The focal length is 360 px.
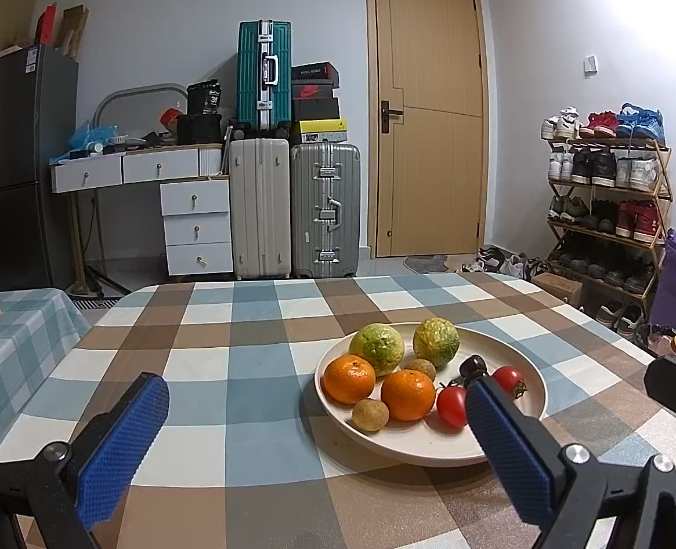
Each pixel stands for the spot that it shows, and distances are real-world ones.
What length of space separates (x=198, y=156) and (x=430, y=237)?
2.19m

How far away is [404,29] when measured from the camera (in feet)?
8.55

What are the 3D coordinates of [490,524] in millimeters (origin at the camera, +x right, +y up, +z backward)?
(97, -154, -166)

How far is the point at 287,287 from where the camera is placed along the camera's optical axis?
1.852 ft

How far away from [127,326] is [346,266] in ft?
6.01

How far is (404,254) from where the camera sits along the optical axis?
3.22m

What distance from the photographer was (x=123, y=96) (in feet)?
6.77

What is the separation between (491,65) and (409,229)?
194.4 cm

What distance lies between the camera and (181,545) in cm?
14.5

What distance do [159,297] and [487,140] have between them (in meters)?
3.42

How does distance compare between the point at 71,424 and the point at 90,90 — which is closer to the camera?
the point at 71,424

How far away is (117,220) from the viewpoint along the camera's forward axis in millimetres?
2277

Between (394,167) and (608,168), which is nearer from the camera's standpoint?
(608,168)

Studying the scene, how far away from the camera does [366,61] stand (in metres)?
2.62

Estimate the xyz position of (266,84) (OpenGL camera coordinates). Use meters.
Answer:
(-0.403, 1.097, -1.829)

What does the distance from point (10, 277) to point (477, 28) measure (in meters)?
4.56

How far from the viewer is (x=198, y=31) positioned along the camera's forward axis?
7.076 ft

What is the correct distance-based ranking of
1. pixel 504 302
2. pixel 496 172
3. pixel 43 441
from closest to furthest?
pixel 43 441 → pixel 504 302 → pixel 496 172

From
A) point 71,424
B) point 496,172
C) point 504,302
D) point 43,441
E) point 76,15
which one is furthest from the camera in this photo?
point 496,172

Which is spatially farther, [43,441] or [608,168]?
[608,168]

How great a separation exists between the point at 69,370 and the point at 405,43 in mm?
3317

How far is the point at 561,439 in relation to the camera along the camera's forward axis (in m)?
0.23

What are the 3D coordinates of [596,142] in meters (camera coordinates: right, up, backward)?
(1.499, 0.750, -1.550)
